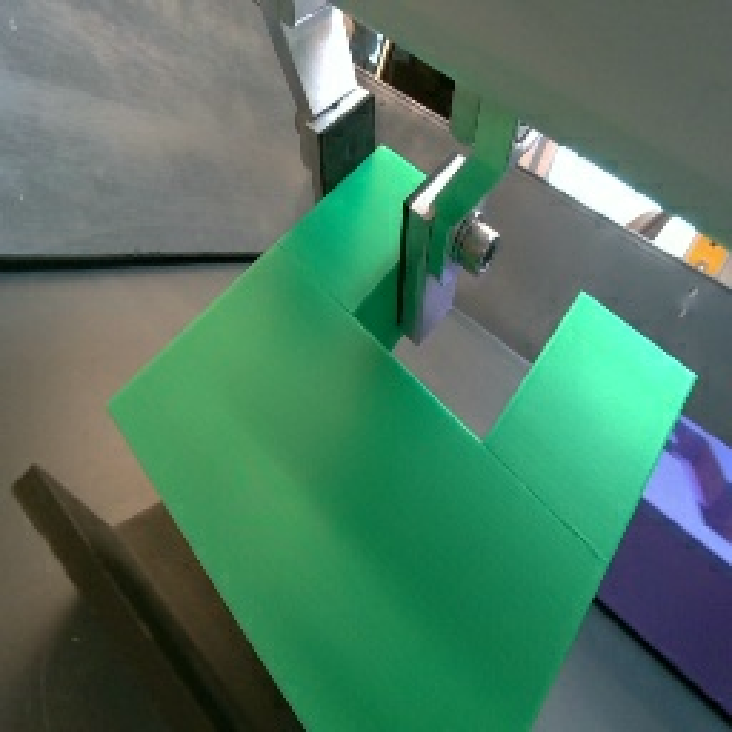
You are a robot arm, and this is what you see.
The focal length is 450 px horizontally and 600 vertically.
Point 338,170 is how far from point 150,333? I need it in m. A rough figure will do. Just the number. 0.16
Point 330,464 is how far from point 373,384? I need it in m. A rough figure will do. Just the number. 0.02
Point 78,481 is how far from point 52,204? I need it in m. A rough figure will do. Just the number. 0.15
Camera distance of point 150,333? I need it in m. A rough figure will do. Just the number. 0.24
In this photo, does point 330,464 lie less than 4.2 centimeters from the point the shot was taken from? no
